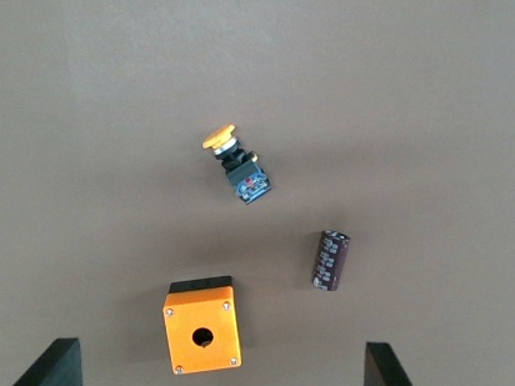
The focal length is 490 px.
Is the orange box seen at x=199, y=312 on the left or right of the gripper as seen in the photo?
Left.
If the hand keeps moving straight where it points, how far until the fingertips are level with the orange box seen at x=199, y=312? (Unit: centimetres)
31.7 centimetres.
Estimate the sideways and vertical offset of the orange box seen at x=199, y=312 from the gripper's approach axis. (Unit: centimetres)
Left by 4.7 centimetres and down by 11.5 centimetres.
